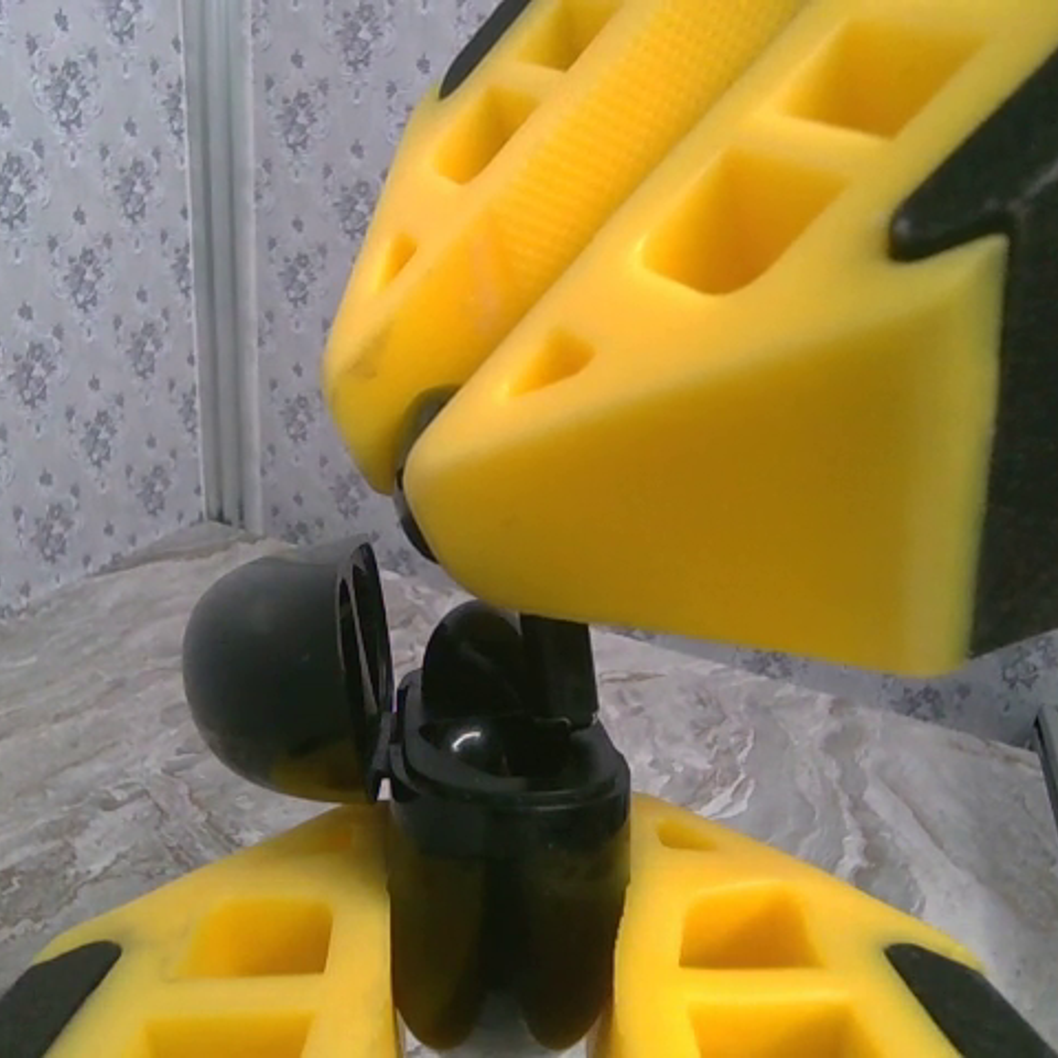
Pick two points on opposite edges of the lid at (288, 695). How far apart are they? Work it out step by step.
Real span ≈ 2.0 cm
Edges: (288, 554), (288, 794)
Apparent span = 794 - 554 = 240 px
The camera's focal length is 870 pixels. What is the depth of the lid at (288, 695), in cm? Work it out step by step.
Depth = focal length · real span / apparent span = 870 · 2.0 / 240 = 7.2 cm
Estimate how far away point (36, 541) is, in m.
0.682
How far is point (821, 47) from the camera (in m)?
0.056
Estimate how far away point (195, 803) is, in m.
0.473
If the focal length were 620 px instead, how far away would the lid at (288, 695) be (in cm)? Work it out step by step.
Depth = focal length · real span / apparent span = 620 · 2.0 / 240 = 5.2 cm
